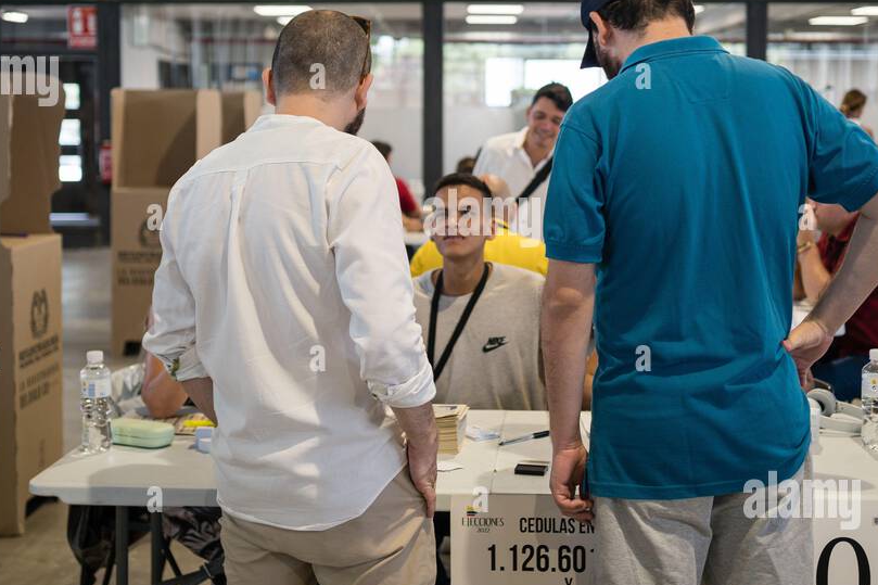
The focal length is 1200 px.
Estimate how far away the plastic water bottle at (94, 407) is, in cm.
275.8
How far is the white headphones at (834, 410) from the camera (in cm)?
283.0
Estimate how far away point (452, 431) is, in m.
2.605
